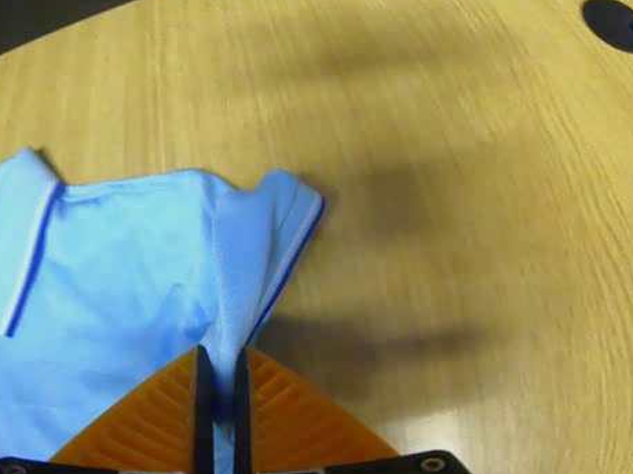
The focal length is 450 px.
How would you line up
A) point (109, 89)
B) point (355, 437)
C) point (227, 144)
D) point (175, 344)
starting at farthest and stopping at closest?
point (109, 89)
point (227, 144)
point (175, 344)
point (355, 437)

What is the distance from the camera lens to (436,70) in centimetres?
22.1

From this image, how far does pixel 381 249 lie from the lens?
19.7 cm

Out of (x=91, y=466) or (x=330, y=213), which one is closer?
(x=91, y=466)

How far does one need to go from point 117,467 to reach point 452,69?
24.3cm

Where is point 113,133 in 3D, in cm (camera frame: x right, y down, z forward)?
(-12.3, -7.0, 24.2)

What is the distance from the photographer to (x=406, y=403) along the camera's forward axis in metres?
0.174

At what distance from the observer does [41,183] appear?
8.96 inches

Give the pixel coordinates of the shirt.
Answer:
(46, 305)

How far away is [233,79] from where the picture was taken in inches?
9.46

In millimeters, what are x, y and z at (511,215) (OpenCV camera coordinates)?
(90, -8, 190)

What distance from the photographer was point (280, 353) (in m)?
0.192

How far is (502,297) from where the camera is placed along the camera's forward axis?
17.9 centimetres

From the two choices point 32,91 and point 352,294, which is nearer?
point 352,294

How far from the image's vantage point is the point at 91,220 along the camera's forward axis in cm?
22.3

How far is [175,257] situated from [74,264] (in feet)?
0.208

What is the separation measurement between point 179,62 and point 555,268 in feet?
0.830

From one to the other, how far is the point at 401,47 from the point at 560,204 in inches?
5.19
